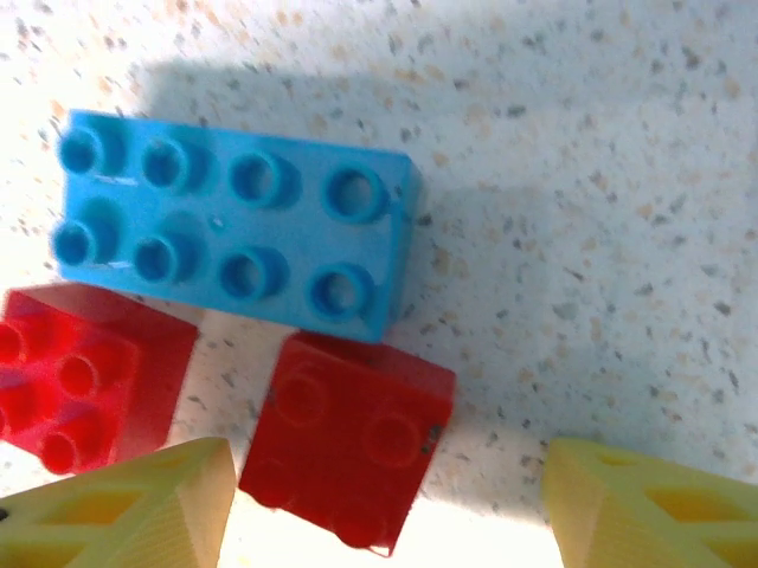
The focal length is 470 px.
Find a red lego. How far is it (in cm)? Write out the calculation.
Position in the image: (349, 444)
Opposite edges: (308, 521), (380, 346)
Size in the image = sqrt((380 - 308)**2 + (521 - 346)**2) = 189 px
True size ~ 3.4 cm
Distance = focal length * true size / size in the image = 470 * 3.4 / 189 = 8.5 cm
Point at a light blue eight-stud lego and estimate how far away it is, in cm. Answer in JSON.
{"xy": [232, 236], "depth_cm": 8.0}
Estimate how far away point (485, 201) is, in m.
0.090
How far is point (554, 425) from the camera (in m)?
0.092
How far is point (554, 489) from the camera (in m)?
0.088
